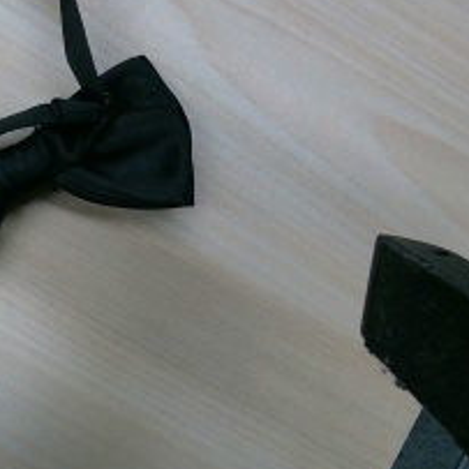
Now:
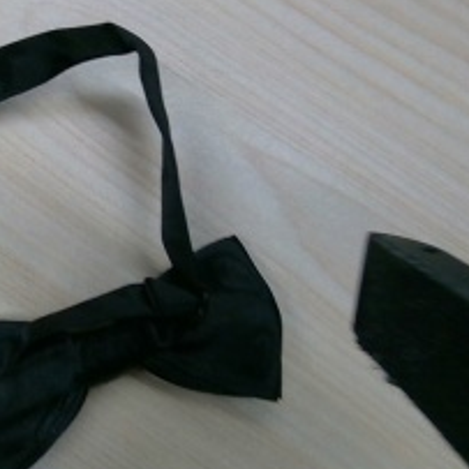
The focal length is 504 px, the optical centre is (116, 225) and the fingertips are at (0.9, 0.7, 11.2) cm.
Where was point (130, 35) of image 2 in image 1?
out of view
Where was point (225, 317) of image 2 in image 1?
[134, 133]
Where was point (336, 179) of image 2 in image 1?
out of view
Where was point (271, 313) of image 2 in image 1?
[181, 129]
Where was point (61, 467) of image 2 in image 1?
out of view
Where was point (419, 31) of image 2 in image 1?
out of view
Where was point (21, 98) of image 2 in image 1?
out of view
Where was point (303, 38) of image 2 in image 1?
out of view
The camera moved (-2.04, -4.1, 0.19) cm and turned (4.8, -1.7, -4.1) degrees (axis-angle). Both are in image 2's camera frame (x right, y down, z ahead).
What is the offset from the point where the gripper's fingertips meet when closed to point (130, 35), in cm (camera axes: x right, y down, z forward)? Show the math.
In image 1: out of view, so can't triangulate
Depth ≈ 16.0 cm
Right of the camera = (x − centre x) × depth ÷ focal length = (130 − 116) × 16.0 ÷ 504 = 0.4 cm
Down from the camera = (y − centre y) × depth ÷ focal length = (35 − 225) × 16.0 ÷ 504 = -6.0 cm
From the fingertips = (right, down, depth) − fingertips = (0.4, -6.0, 16.0) − (0.9, 0.7, 11.2) = (-0.5, -6.7, 4.8) cm
If I closed now, would that point be between the fingertips? no
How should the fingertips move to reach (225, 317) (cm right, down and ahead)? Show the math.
In image 1: (134, 133)
Lens distortion: small
Corrected for the turn = (134, 133) rotated by (-4.8, 1.7, 4.1) degrees = (154, 178)
Shift in y = 178 − 317 = -139 px
Pixels from centre = 178 − 225 = -47 px
Depth = (focal length × move down − pixels from centre × move ahead) ÷ shift = (504 × (-4.1) − (-47) × 0.19) ÷ (-139) = (-2066.4 − (-8.93)) ÷ (-139) = -2057.47 ÷ (-139) = 14.8 cm
Right of the camera = (x − centre x) × depth ÷ focal length = (225 − 116) × 14.8 ÷ 504 = 3.2 cm
Down from the camera = (y − centre y) × depth ÷ focal length = (317 − 225) × 14.8 ÷ 504 = 2.7 cm
From the fingertips = (right, down, depth) − fingertips = (3.2, 2.7, 14.8) − (0.9, 0.7, 11.2) = (2.3, 2.0, 3.6) cm
If I closed now, would that point be between the fingertips? no
